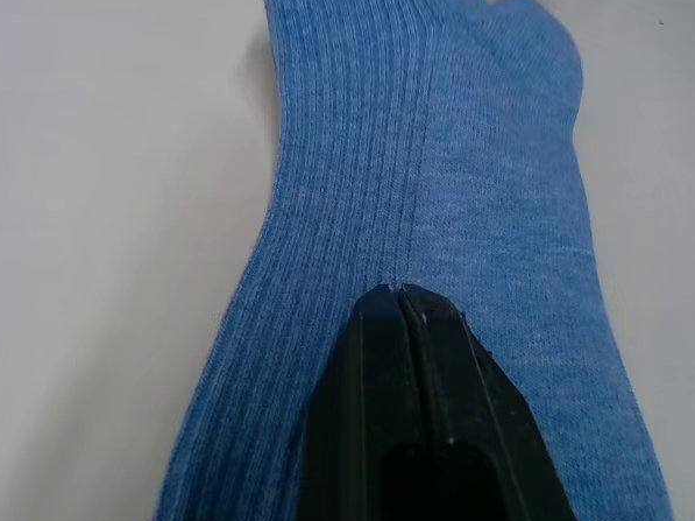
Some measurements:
**Guess how far the spot at (367, 160) is from the lens.
1. 0.057 m
2. 0.112 m**
2

**Which one is farther, camera-wise: the spot at (303, 429) or the ribbed fabric @ (449, 152)?
1. the spot at (303, 429)
2. the ribbed fabric @ (449, 152)**
2

**Taking depth into account, what's the distance between the spot at (98, 297) and the ribbed fabric @ (449, 152)?
1. 0.163 m
2. 0.049 m
3. 0.027 m
4. 0.089 m**
4

**Please report the distance between the lens and the spot at (582, 267).
1. 0.442 m
2. 0.218 m
3. 0.108 m**
3

**Which object lies further away from the lens, the spot at (217, 419) or the spot at (325, 2)?
1. the spot at (217, 419)
2. the spot at (325, 2)**
2

**Say the depth of the spot at (98, 297).
1. 0.103 m
2. 0.483 m
3. 0.223 m
4. 1.045 m**
1

**Find the depth of the spot at (545, 148).
1. 0.262 m
2. 0.123 m**
2

